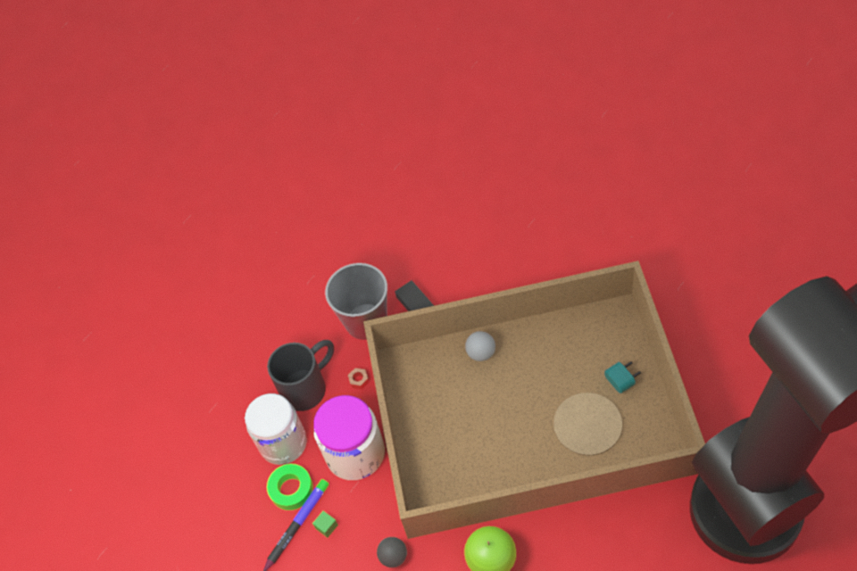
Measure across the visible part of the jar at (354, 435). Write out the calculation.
True size: about 8.0 cm
Edges: (320, 449), (377, 426)
Size in pixels = sqrt((377 - 320)^2 + (449 - 426)^2) = 61 px
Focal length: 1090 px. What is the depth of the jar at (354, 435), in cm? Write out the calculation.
Depth = focal length * true size / size in pixels = 1090 * 8.0 / 61 = 143.0 cm
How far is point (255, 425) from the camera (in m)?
1.456
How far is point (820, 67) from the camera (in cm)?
180.6
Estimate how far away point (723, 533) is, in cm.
137.1
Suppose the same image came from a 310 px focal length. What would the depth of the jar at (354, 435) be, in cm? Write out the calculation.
Depth = focal length * true size / size in pixels = 310 * 8.0 / 61 = 40.7 cm
